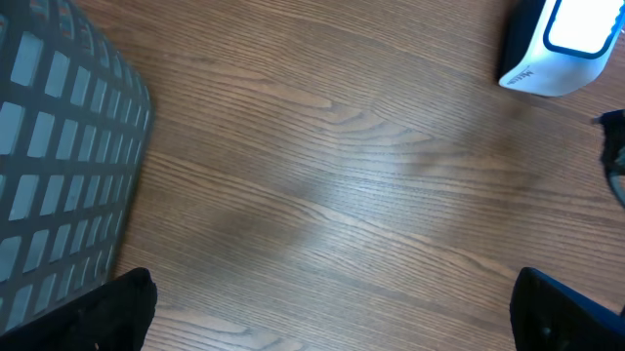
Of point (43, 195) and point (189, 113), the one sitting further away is point (189, 113).
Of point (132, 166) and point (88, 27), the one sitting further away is point (132, 166).
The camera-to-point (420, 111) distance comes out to 388 mm.
